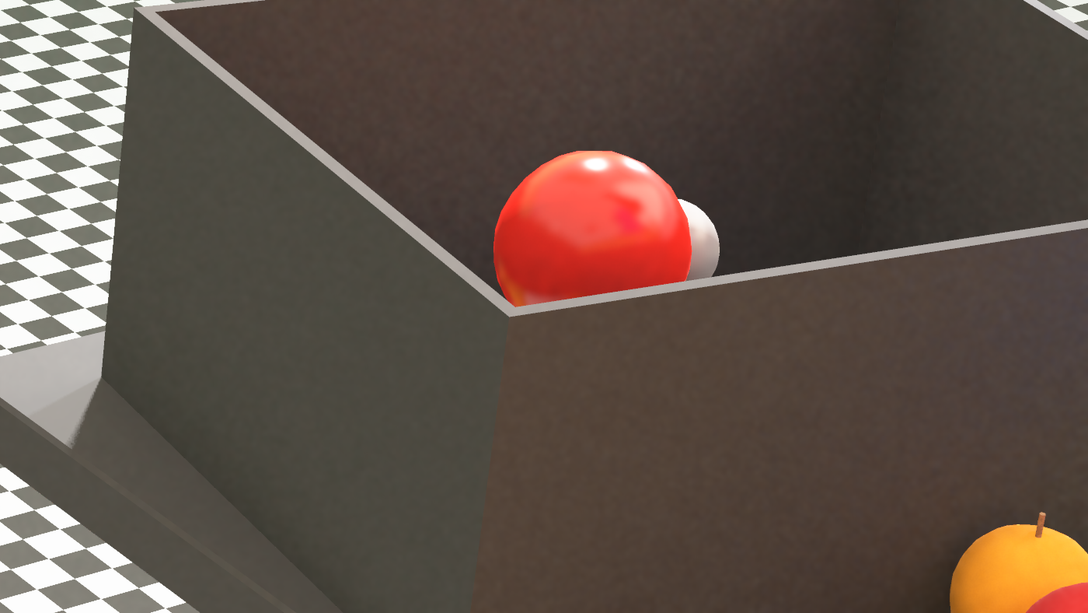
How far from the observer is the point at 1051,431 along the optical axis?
1.750 meters

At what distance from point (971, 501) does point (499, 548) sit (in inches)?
8.85

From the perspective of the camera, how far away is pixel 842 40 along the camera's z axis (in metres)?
2.002

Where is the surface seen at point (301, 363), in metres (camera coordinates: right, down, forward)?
(-0.095, 0.022, 1.713)

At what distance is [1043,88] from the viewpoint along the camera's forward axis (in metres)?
1.929

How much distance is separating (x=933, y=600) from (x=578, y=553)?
0.608 ft

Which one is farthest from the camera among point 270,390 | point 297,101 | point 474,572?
point 297,101

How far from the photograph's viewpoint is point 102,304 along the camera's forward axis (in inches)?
149.46

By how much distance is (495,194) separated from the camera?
1932 millimetres

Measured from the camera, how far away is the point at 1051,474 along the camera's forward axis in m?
1.762

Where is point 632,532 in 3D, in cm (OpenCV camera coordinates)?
(3.3, 8.5, 165.2)

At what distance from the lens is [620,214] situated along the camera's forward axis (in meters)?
1.721

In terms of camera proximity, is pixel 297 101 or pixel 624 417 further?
pixel 297 101

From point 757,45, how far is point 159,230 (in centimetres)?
32.0

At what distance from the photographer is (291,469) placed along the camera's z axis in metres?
1.731

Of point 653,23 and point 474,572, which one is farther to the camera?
point 653,23

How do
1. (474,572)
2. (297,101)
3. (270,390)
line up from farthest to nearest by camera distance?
(297,101) > (270,390) > (474,572)

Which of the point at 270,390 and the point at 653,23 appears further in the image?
the point at 653,23

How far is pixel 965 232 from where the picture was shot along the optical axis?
199.1 cm

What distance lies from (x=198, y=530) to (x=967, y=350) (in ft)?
1.039

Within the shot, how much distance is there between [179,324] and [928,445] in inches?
12.40

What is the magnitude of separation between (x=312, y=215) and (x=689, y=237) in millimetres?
160

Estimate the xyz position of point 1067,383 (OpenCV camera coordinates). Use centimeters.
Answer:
(20.9, 3.1, 174.4)
